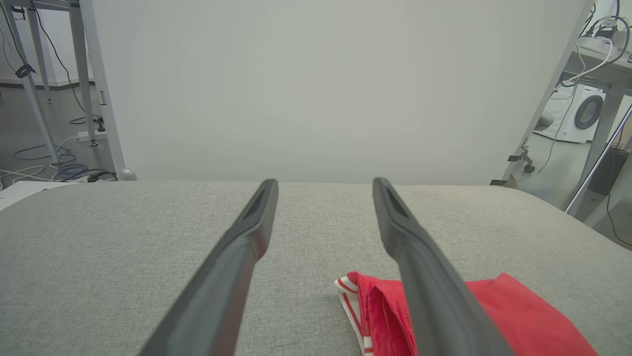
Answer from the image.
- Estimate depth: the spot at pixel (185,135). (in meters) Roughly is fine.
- It's roughly 0.64 m from the lens.
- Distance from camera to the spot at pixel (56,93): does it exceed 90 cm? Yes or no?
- yes
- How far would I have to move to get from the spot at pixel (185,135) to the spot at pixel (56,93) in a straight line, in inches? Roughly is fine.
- Somewhere around 100 in.
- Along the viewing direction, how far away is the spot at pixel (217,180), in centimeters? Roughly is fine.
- Its depth is about 72 cm.
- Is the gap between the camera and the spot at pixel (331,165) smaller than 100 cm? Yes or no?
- yes
